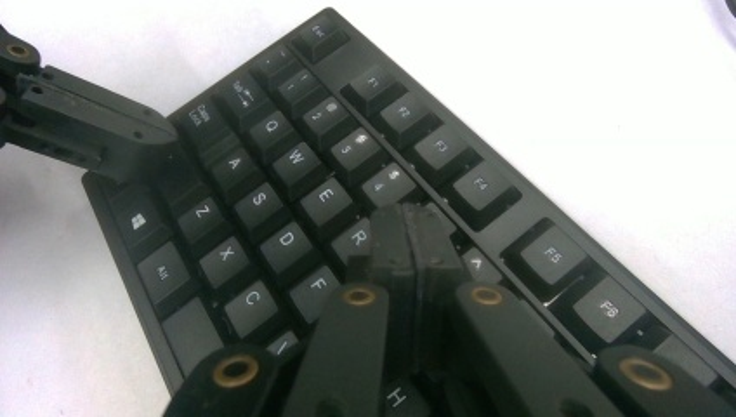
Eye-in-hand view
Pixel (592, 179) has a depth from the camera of 14 cm.
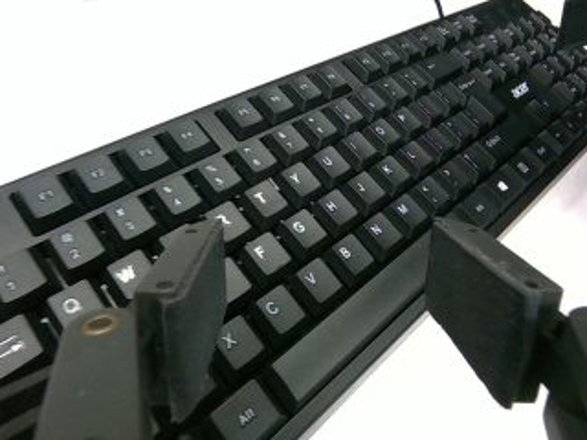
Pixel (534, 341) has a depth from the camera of 7 cm.
